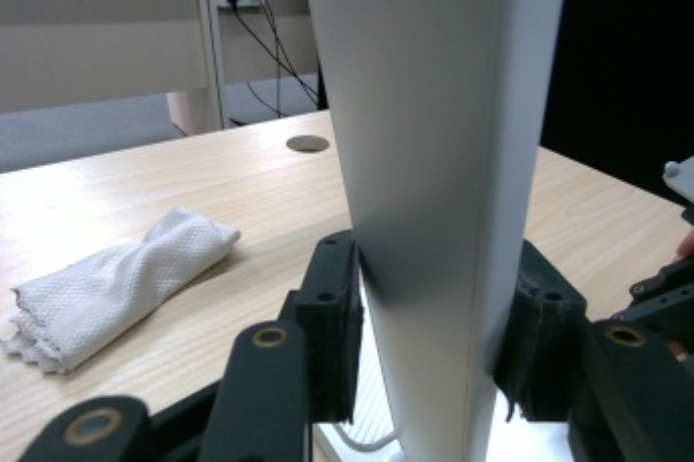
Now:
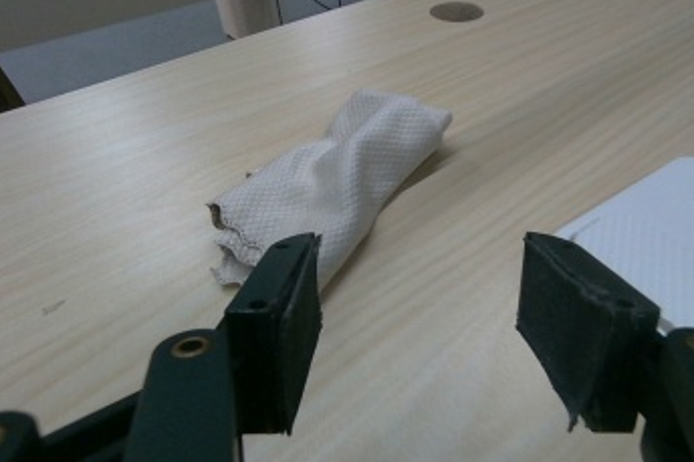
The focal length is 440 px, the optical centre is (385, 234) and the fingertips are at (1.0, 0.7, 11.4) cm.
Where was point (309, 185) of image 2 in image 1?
[108, 279]
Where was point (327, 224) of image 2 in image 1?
[106, 310]
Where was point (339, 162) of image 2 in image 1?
[130, 263]
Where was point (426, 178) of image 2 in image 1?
[213, 278]
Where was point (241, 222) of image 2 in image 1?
[36, 305]
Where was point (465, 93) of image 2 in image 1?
[278, 212]
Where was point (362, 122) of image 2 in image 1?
[169, 232]
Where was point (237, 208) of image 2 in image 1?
[36, 294]
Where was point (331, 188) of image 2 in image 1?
[118, 283]
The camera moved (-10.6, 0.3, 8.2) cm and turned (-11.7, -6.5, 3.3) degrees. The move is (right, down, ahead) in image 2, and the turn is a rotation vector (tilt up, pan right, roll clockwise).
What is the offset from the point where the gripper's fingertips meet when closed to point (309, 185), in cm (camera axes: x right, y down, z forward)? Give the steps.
Match in image 1: (108, 279)
Lens distortion: small
With the camera's turn undone = (108, 279) rotated by (11.7, 6.5, -3.3) degrees = (174, 202)
Disparity in x = 174 - 309 = -135 px
Pixels from centre = 174 - 385 = -211 px
Depth = (focal length * move right - pixels from centre * move ahead) / disparity = (440 * (-10.6) - (-211) * 8.2) / (-135) = (-4664 - (-1730.2)) / (-135) = -2933.8 / (-135) = 21.7 cm
Right of the camera = (x - centre x) * depth / focal length = (309 - 385) * 21.7 / 440 = -3.7 cm
Down from the camera = (y - centre y) * depth / focal length = (185 - 234) * 21.7 / 440 = -2.4 cm
From the fingertips = (right, down, depth) - fingertips = (-3.7, -2.4, 21.7) - (1.0, 0.7, 11.4) = (-4.7, -3.1, 10.3) cm
Is that point where the fingertips would close? no
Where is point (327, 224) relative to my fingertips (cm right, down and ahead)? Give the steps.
Match in image 1: (106, 310)
Lens distortion: small
With the camera's turn undone = (106, 310) rotated by (11.7, 6.5, -3.3) degrees = (177, 231)
Disparity in x = 177 - 327 = -150 px
Pixels from centre = 177 - 385 = -208 px
Depth = (focal length * move right - pixels from centre * move ahead) / disparity = (440 * (-10.6) - (-208) * 8.2) / (-150) = (-4664 - (-1705.6)) / (-150) = -2958.4 / (-150) = 19.7 cm
Right of the camera = (x - centre x) * depth / focal length = (327 - 385) * 19.7 / 440 = -2.6 cm
Down from the camera = (y - centre y) * depth / focal length = (224 - 234) * 19.7 / 440 = -0.4 cm
From the fingertips = (right, down, depth) - fingertips = (-2.6, -0.4, 19.7) - (1.0, 0.7, 11.4) = (-3.6, -1.1, 8.3) cm
Is that point where the fingertips would close? no
